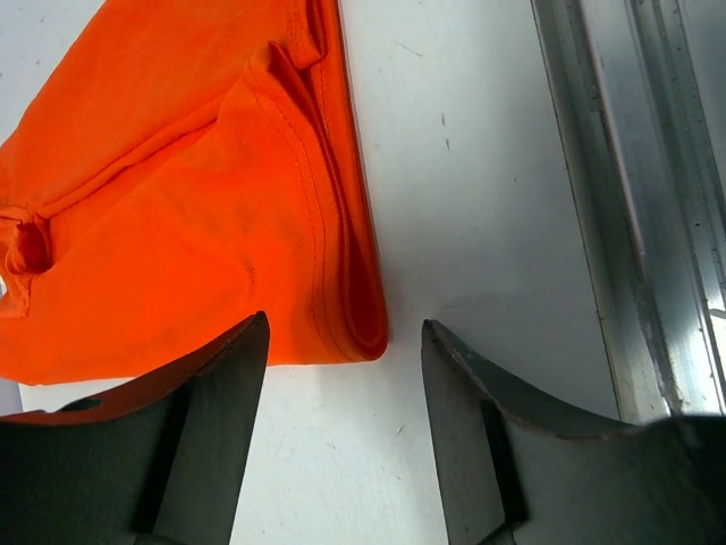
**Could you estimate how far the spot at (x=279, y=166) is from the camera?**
18.5 centimeters

